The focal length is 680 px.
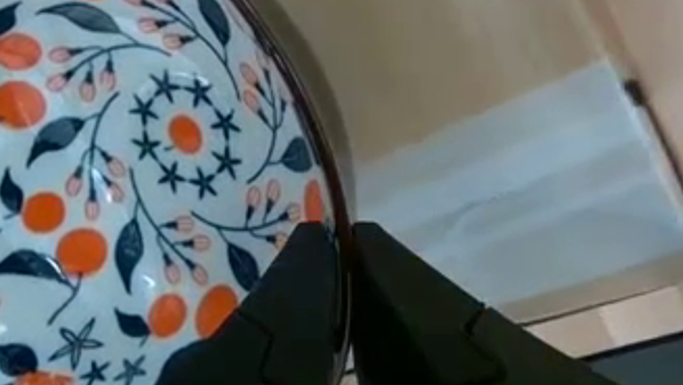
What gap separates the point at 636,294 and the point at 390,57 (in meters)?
0.075

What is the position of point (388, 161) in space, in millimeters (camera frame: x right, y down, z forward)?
(11, -8, 159)

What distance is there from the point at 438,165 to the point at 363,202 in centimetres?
2.1

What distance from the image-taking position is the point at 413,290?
8.2 cm

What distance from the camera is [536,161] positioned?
5.92 inches

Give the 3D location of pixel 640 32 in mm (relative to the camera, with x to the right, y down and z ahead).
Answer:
(114, -62, 266)

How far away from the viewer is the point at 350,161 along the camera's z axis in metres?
0.163

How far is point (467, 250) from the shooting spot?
0.534 feet

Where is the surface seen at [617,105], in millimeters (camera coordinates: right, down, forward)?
(56, -18, 142)

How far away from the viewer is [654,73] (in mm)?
268

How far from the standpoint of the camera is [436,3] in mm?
142

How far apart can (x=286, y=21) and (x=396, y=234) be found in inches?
2.24

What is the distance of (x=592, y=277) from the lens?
0.157 meters

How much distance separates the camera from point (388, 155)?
15.9cm

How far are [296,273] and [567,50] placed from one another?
0.084 metres

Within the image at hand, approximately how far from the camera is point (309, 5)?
0.150 metres
